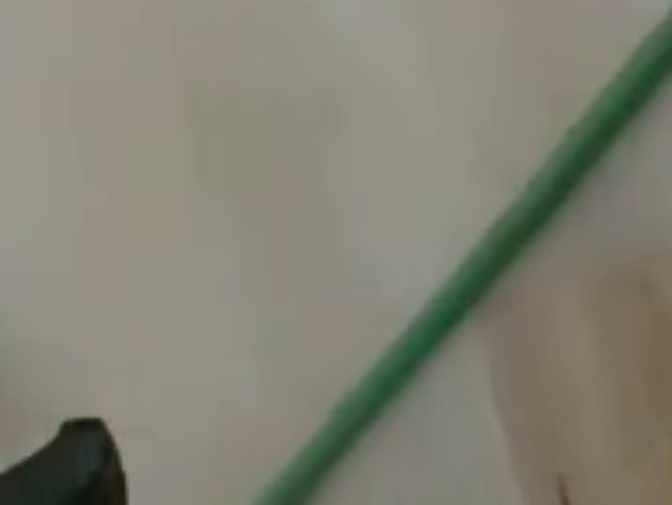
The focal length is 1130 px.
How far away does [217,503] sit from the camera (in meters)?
0.171

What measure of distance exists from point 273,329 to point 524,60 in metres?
0.054

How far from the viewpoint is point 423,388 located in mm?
162

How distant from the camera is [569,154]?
15.7 cm

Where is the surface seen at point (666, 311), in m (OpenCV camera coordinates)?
(0.044, 0.008, 0.152)

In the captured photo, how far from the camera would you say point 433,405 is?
0.529 ft

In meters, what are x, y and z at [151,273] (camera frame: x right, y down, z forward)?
(-0.029, 0.003, 0.177)

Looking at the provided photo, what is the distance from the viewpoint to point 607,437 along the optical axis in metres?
0.153

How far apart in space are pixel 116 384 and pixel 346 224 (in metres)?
0.045

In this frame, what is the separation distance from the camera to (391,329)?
164 millimetres

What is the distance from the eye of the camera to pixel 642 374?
0.152 m

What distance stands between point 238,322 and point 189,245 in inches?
0.57

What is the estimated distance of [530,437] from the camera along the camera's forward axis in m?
0.157

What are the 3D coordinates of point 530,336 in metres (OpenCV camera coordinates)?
(0.027, 0.012, 0.157)

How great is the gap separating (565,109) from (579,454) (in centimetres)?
4.7

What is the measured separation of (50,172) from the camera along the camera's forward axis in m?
0.184

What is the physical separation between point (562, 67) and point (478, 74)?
0.012 meters
